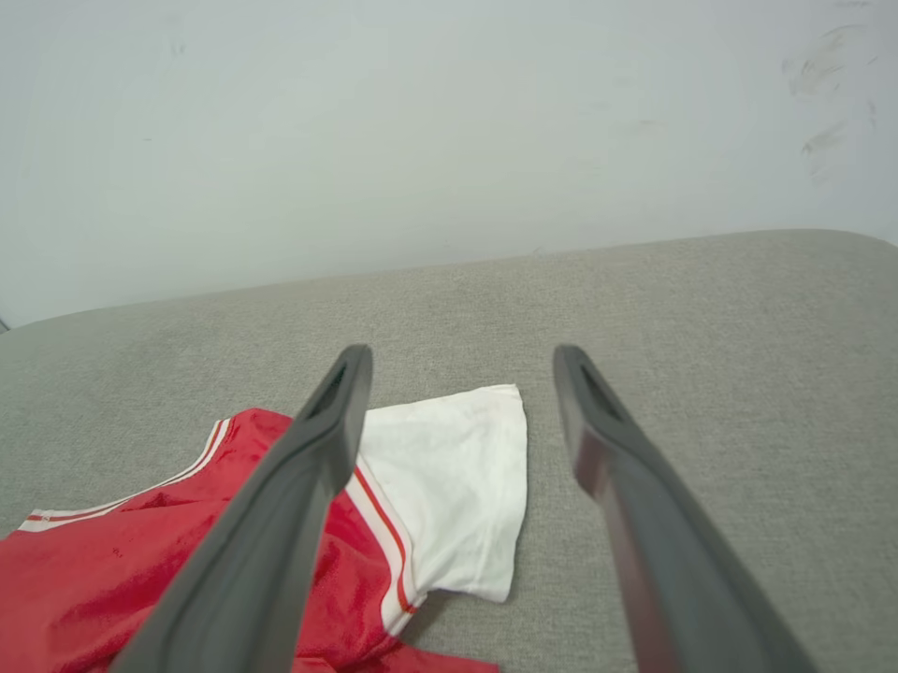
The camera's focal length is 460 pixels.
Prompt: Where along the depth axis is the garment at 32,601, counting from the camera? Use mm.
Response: 214 mm.

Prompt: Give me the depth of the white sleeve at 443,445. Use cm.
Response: 27.7 cm.

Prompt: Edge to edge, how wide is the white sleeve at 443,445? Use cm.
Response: 7.7 cm.

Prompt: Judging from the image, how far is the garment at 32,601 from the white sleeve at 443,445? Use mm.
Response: 224 mm.

